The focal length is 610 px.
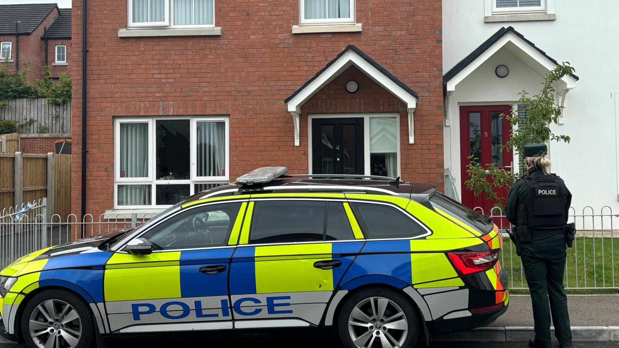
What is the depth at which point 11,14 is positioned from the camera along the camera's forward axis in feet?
129

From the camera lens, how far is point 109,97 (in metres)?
10.5

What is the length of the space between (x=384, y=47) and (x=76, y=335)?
6768 mm

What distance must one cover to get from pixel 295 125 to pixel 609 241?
5283 mm

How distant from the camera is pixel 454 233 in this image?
5296 mm

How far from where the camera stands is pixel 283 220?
18.2ft

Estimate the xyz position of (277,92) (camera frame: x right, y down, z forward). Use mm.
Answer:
(-535, -1373, 10342)

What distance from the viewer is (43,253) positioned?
5.99 meters

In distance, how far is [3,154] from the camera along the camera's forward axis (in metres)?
14.0

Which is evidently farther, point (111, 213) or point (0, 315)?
point (111, 213)

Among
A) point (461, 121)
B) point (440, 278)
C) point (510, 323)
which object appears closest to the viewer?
point (440, 278)

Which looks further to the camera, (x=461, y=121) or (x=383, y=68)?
(x=461, y=121)

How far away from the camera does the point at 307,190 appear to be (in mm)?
5703

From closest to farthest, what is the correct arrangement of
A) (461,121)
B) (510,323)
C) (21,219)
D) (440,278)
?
(440,278) → (510,323) → (21,219) → (461,121)

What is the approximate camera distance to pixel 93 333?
5521 mm

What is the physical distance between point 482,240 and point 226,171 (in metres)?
5.98

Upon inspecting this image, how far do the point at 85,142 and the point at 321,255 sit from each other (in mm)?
6611

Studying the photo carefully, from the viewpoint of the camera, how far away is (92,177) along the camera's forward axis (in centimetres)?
1055

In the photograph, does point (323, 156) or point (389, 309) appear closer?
point (389, 309)

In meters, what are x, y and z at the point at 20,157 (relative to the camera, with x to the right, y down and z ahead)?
(-6.82, -0.40, 14.51)

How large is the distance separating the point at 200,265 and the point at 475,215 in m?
2.64

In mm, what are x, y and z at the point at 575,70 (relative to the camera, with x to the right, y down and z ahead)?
(4512, -1762, 10419)

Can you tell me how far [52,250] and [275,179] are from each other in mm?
2300
